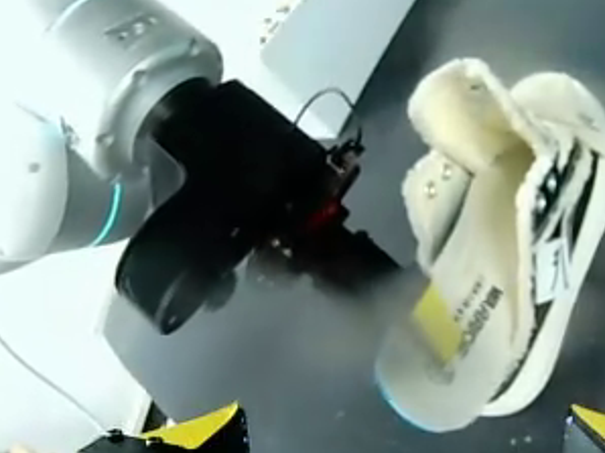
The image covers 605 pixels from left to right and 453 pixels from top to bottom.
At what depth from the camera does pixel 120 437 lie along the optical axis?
8.0 centimetres

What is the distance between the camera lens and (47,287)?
1393 mm

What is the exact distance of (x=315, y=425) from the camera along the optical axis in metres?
0.33

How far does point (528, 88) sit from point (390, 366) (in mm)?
229

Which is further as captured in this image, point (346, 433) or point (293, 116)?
point (293, 116)

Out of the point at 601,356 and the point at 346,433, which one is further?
the point at 346,433

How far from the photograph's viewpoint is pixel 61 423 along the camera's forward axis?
1426 millimetres

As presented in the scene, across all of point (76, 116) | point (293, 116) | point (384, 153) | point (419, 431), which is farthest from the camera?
point (293, 116)

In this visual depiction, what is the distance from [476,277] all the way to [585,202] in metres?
0.09

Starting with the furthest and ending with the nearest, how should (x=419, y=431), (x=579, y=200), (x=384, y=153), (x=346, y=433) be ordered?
(x=384, y=153), (x=346, y=433), (x=419, y=431), (x=579, y=200)

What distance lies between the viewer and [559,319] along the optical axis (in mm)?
212

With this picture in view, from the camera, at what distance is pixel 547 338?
0.682 feet

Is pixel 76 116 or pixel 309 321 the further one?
pixel 309 321

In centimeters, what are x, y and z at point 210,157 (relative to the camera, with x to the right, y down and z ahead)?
(-4.2, -3.0, 18.6)

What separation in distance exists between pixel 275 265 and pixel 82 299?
154.3 cm

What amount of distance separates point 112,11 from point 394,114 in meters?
0.33

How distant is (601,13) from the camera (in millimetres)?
329

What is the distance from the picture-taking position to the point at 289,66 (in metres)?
0.43

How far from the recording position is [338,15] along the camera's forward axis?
0.47 meters

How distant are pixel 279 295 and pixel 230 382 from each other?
105mm

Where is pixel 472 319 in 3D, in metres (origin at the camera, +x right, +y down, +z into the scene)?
(0.088, 0.049, 0.209)

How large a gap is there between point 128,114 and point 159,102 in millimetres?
16

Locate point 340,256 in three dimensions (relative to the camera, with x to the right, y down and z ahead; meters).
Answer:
(0.018, 0.014, 0.203)
